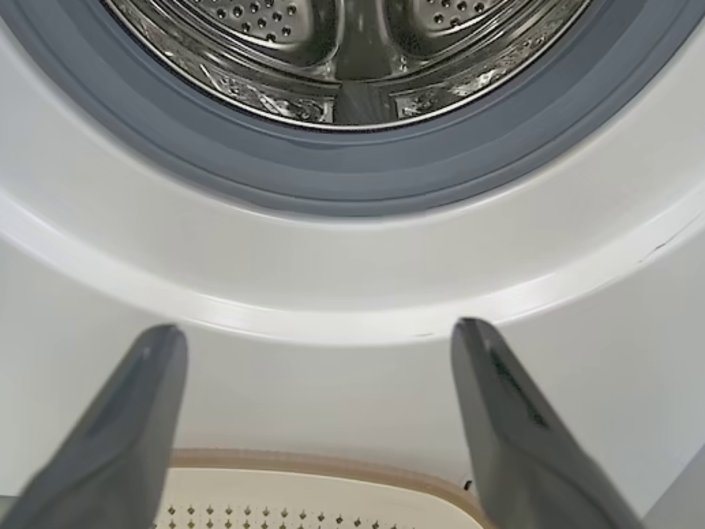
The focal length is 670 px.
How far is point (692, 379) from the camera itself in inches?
16.78

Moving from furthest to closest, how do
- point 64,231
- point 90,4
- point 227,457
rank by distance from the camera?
1. point 227,457
2. point 64,231
3. point 90,4

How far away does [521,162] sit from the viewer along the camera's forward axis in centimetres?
34.1

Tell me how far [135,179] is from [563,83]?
0.704 feet

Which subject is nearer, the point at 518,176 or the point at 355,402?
the point at 518,176

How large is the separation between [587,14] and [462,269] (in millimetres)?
148

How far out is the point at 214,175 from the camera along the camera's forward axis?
341 mm

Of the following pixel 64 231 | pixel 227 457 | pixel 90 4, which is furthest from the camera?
pixel 227 457

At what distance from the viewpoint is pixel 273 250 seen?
374 mm

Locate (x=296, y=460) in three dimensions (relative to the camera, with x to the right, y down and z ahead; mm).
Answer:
(-36, 124, 436)

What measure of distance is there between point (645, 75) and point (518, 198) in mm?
85

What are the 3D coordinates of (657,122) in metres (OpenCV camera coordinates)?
(0.147, -0.068, 0.325)

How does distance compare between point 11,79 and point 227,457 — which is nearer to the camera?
point 11,79

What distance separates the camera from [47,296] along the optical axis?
0.366 metres

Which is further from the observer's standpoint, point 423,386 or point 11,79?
point 423,386

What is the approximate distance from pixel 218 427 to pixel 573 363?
8.89 inches

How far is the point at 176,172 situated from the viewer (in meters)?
0.336

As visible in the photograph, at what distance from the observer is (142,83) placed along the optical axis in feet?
1.032

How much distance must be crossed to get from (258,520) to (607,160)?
1.036ft

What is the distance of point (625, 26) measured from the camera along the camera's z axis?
11.63 inches

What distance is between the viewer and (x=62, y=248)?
1.169 feet

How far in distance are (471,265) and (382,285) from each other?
51 millimetres

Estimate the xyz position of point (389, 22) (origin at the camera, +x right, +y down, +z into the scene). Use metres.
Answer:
(0.031, -0.207, 0.570)
